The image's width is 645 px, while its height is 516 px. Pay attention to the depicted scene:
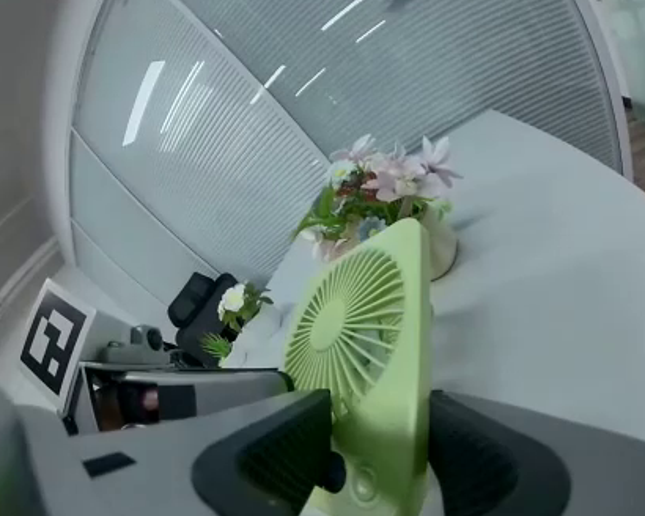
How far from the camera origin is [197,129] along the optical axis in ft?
3.237

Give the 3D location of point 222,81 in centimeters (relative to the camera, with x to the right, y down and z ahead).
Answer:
(-41.7, -68.5, 82.7)

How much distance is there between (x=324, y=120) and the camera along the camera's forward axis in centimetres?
83.4

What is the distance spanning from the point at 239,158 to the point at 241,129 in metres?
0.124

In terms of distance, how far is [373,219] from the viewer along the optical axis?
0.226m

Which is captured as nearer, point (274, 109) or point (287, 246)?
point (274, 109)

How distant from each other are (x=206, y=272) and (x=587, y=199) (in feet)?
6.014

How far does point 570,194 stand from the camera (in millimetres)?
187

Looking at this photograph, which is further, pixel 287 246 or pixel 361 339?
pixel 287 246

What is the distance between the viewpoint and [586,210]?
6.25 inches

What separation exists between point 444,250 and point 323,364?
21.3 cm

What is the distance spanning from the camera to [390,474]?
0.241 feet

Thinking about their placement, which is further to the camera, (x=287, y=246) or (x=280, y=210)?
(x=287, y=246)

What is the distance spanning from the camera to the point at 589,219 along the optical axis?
150mm

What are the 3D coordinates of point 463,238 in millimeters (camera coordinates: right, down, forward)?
(194, -30, 292)

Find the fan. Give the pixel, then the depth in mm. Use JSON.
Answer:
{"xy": [364, 335], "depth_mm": 118}

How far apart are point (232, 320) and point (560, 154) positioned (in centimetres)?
70.5

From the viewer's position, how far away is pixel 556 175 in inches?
8.72
